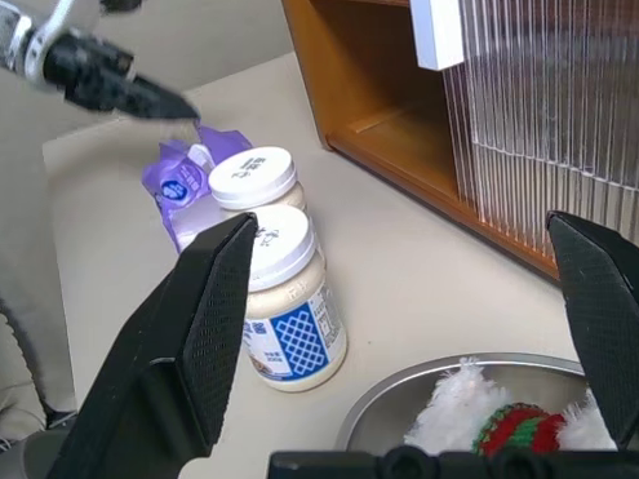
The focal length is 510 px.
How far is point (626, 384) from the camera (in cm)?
7.6
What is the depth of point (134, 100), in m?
0.424
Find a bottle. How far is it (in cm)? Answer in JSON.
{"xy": [293, 327], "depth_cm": 25.5}
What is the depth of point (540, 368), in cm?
22.4
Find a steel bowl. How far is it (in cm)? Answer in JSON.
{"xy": [549, 382], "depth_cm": 22.3}
